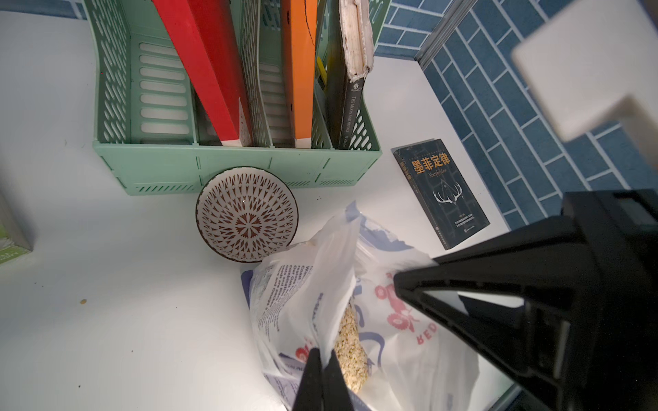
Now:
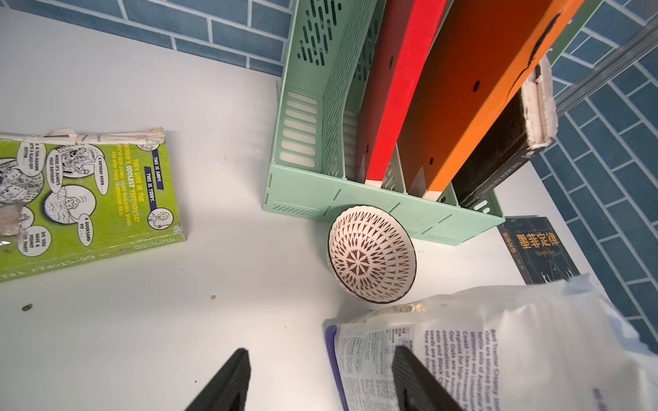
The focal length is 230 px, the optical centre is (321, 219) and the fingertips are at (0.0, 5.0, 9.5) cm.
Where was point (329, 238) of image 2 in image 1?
[197, 213]
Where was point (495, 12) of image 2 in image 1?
out of view
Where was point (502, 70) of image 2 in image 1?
[289, 3]
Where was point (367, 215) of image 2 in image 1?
[244, 177]
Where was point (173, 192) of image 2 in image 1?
out of view
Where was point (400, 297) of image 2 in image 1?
[282, 249]
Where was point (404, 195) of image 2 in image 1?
[271, 149]
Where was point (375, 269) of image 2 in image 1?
[267, 227]
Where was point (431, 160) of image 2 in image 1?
[291, 106]
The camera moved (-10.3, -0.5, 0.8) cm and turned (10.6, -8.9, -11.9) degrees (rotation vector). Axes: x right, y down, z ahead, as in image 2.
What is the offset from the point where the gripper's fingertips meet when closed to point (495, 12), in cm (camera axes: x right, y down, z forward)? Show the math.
In image 1: out of view, so can't triangulate
Estimated depth ~ 18.2 cm
Right of the camera ~ 13.7 cm
Down from the camera ~ -15.3 cm
From the fingertips = (right, down, depth) - fingertips = (13.7, -15.3, 18.2) - (0.0, 5.0, 9.5) = (13.7, -20.3, 8.7) cm
Between the fingers? no
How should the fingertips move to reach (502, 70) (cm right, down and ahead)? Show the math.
In image 1: (289, 3)
Lens distortion: small
With the camera's turn undone = (289, 3) rotated by (-10.6, 8.9, 11.9) degrees = (362, 73)
Parallax in x = 362 - 502 = -140 px
Pixels from centre = 362 - 321 = 41 px
Depth = (focal length * move right - pixels from centre * move ahead) / parallax = (230 * (-10.3) - 41 * 0.8) / (-140) = (-2369 - 32.8) / (-140) = -2401.8 / (-140) = 17.2 cm
Right of the camera ~ 13.5 cm
Down from the camera ~ -10.5 cm
From the fingertips = (right, down, depth) - fingertips = (13.5, -10.5, 17.2) - (0.0, 5.0, 9.5) = (13.5, -15.5, 7.7) cm
Between the fingers? no
